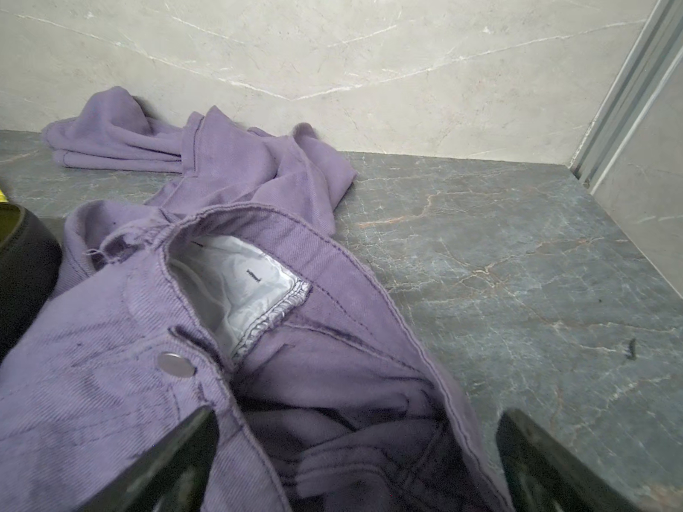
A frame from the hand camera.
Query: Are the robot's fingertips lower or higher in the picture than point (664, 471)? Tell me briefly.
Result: The robot's fingertips are higher in the picture.
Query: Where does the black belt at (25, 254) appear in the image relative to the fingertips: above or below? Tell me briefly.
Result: The black belt at (25, 254) appears above the fingertips in the image.
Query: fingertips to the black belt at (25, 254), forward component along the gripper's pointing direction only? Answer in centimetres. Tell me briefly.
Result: 11 centimetres in the pointing direction.
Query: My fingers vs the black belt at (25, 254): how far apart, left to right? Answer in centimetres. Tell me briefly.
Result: Best guess: 22 centimetres to the left.
